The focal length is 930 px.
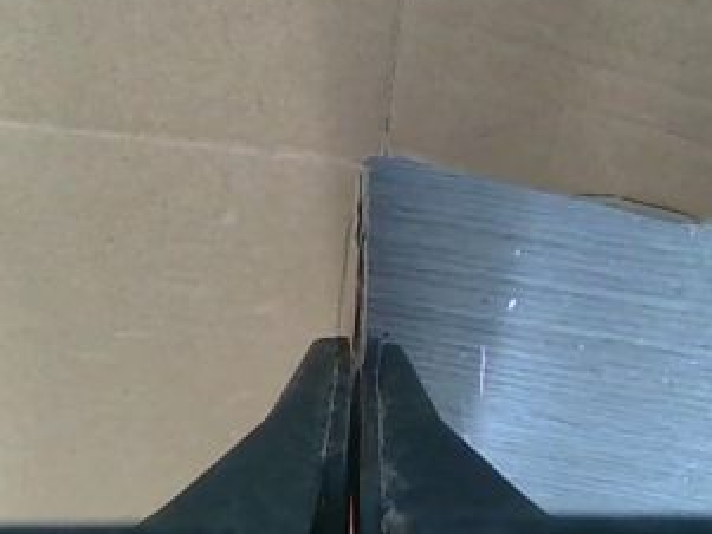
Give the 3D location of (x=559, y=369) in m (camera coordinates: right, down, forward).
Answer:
(0.068, 0.034, 0.311)

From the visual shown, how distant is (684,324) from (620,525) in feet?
0.931

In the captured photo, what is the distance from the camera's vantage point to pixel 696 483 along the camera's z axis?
309 millimetres

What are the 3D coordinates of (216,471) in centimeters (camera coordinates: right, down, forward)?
(-1.4, 2.0, 9.2)

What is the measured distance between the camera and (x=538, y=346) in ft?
1.022

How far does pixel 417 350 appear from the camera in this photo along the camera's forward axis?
320 millimetres

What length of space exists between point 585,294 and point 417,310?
0.184 feet

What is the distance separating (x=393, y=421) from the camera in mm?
106

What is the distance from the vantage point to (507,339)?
31.3cm

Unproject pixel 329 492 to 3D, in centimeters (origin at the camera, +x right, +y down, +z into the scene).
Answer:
(-0.2, 2.1, 8.8)

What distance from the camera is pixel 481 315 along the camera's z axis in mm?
314

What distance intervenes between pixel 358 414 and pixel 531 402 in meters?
0.213

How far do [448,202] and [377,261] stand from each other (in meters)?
0.032

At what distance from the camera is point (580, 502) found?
0.317 m

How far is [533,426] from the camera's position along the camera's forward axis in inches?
12.44

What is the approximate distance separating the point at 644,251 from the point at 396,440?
0.221 meters

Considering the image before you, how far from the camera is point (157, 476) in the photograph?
0.202m
